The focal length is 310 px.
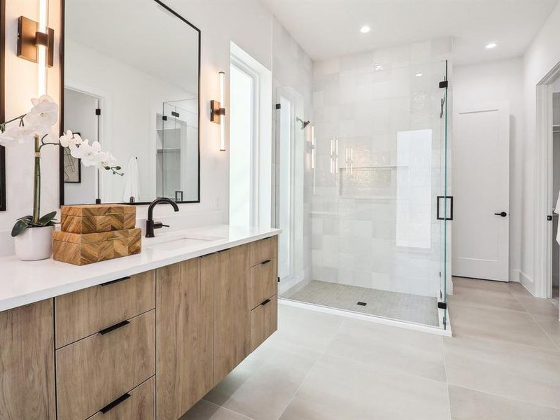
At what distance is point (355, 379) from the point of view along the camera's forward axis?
72.6 inches

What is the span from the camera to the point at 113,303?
100 cm

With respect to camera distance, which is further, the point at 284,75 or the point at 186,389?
the point at 284,75

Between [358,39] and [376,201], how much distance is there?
1928mm

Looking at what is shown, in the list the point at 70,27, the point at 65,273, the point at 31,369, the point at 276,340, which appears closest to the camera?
the point at 31,369

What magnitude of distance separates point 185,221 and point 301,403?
50.7 inches

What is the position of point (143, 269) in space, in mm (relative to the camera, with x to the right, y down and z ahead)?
(-480, 211, 1085)

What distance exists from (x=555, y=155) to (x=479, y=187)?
87cm

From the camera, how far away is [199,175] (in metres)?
2.19

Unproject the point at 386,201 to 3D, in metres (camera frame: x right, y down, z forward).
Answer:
(1.10, -0.08, 3.13)

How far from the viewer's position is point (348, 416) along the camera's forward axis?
5.03 feet

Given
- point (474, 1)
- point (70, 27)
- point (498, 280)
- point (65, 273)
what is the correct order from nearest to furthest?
point (65, 273) < point (70, 27) < point (474, 1) < point (498, 280)

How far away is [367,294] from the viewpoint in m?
3.15

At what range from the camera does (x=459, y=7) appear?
9.46 ft

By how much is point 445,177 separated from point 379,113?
101 cm

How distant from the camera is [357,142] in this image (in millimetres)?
3261

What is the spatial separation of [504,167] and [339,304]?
290cm

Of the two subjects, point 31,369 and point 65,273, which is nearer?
point 31,369

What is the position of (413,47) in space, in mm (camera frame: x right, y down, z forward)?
(1577, -1916, 3584)

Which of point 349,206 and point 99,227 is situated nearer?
point 99,227

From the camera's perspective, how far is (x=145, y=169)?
1798mm

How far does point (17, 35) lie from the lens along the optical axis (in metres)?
1.21

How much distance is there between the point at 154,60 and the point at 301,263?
243 cm
